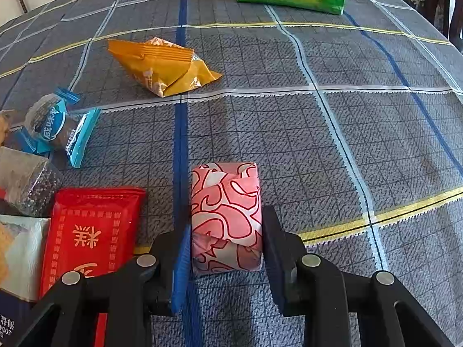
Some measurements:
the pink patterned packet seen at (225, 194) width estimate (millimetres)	30
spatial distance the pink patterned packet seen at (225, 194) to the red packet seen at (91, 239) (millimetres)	73
